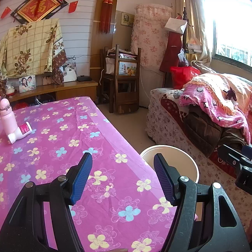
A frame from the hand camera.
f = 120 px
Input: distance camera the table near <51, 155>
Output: approx. 303 mm
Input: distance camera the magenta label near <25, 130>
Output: approx. 337 mm
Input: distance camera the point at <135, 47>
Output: approx. 1461 mm
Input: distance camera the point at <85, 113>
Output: approx. 566 mm
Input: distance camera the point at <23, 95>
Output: approx. 979 mm
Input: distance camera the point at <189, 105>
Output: approx. 669 mm
